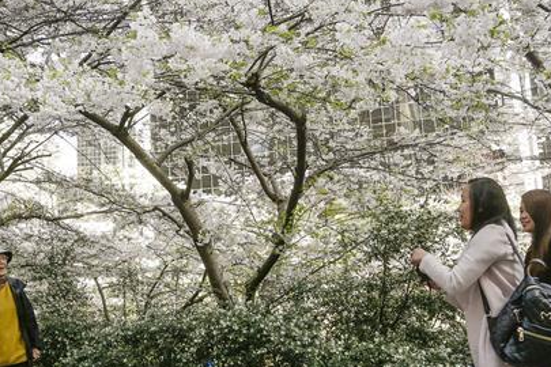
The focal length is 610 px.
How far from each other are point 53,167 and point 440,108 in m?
6.02

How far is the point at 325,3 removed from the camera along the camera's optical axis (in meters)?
4.80

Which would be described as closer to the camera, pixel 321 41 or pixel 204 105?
pixel 321 41

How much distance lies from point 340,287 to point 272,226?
0.97 metres

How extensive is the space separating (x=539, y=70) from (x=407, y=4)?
5.74 feet

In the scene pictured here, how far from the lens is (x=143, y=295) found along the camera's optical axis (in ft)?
28.6

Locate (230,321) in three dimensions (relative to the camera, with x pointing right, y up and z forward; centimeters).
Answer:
(-37, -112, 496)

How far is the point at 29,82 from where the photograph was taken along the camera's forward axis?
422 centimetres

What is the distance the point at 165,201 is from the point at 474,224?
6.69 metres

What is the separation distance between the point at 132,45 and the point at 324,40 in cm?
168

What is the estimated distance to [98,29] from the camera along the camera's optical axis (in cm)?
556

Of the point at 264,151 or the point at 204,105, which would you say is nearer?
the point at 204,105

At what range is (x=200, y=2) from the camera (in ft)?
16.7

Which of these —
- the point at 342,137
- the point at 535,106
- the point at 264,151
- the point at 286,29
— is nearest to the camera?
the point at 286,29

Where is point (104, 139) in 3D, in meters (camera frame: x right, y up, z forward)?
(-2.40, 0.62, 8.48)

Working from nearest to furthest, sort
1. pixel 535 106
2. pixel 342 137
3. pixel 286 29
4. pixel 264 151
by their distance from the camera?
pixel 286 29 → pixel 535 106 → pixel 342 137 → pixel 264 151

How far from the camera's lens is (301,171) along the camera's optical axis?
5974 mm

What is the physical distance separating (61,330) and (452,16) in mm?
4386

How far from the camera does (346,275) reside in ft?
18.1

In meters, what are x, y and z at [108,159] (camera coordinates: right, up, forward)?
(-3.01, 0.43, 10.89)

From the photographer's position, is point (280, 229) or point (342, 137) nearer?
point (280, 229)

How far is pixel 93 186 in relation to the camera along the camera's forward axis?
8.17 m

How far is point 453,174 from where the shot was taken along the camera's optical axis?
8606 millimetres
